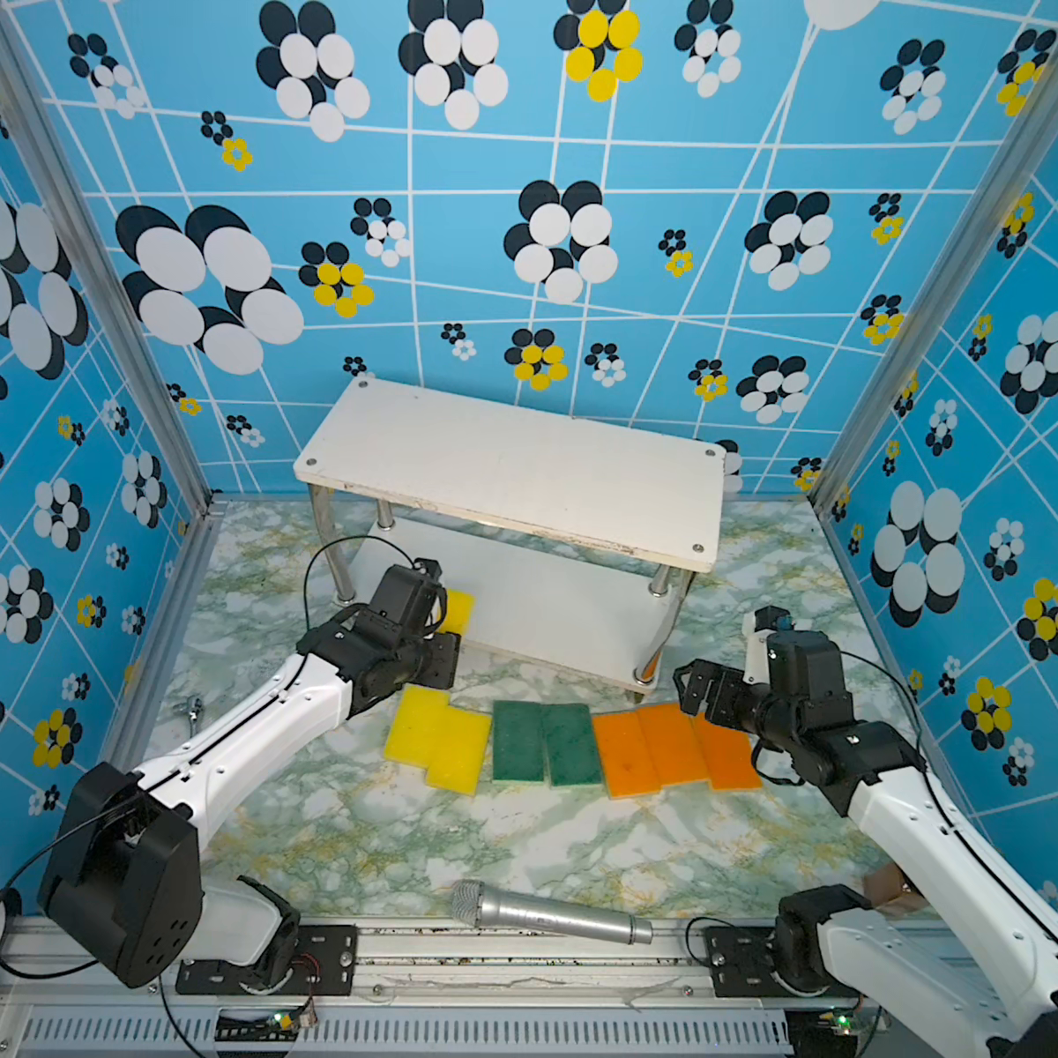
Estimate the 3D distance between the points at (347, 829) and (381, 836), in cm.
4.6
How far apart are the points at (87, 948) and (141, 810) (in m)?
0.088
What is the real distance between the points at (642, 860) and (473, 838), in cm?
21.6
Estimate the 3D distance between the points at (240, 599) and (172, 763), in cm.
65.4
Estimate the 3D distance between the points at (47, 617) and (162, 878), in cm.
57.8
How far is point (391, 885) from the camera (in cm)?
80.8
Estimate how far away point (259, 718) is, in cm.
51.1
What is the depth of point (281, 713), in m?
0.523
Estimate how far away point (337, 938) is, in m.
0.769
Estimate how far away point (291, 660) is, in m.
0.570
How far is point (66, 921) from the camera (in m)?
0.435
